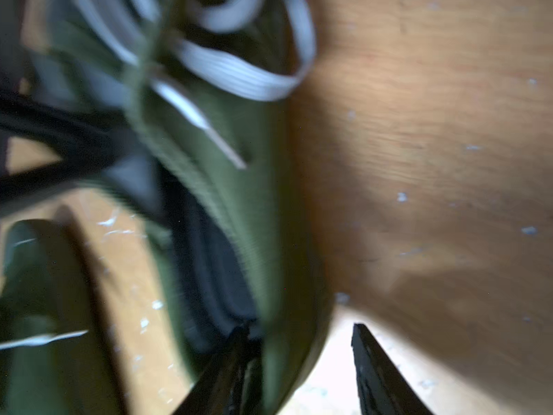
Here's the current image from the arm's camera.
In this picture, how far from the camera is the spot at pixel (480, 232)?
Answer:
8.9cm.
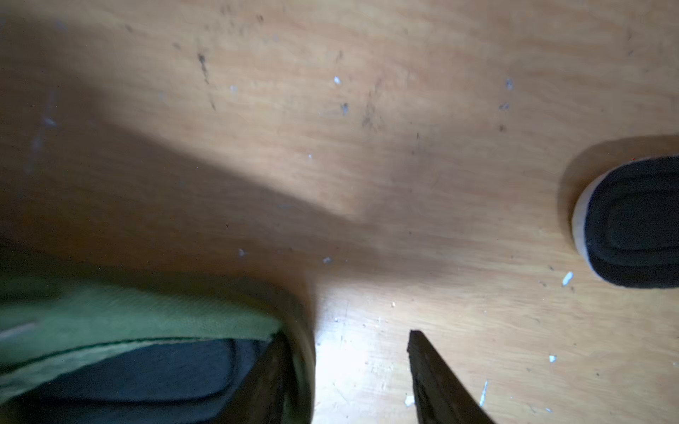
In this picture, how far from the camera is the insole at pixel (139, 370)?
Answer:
12.3cm.
